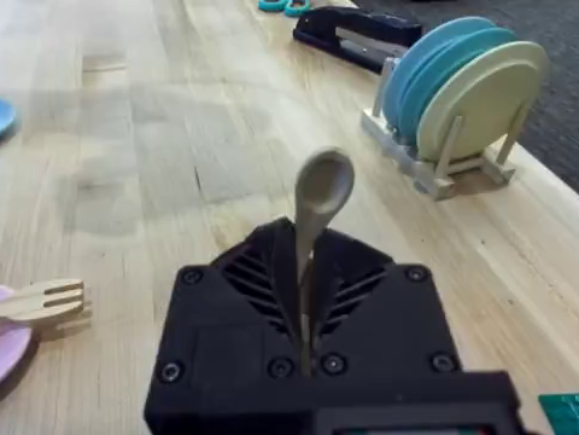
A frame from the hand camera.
Input: ok so the spot at pixel (x=57, y=377) and the small pale wooden spoon @ (x=317, y=218), which one is further away from the camera in this shot
Output: spot at pixel (x=57, y=377)
Input: Depth check: which is nearer the camera, the spot at pixel (x=498, y=313) or the spot at pixel (x=228, y=375)?
Output: spot at pixel (x=228, y=375)
Input: delta depth the spot at pixel (x=465, y=208) vs the spot at pixel (x=414, y=381) (centimeters)?
Output: 25.7
Input: How far into the scene is the spot at pixel (x=243, y=257), counting from the camera (centimeters)?
Output: 16.0
Input: In three-dimensional space, how far apart are the spot at pixel (x=414, y=381) and the small pale wooden spoon @ (x=317, y=218) (centimeters)?
Output: 10.6
Input: Report the depth value at the spot at pixel (x=568, y=64). Give it in centimeters.
Output: 256.0
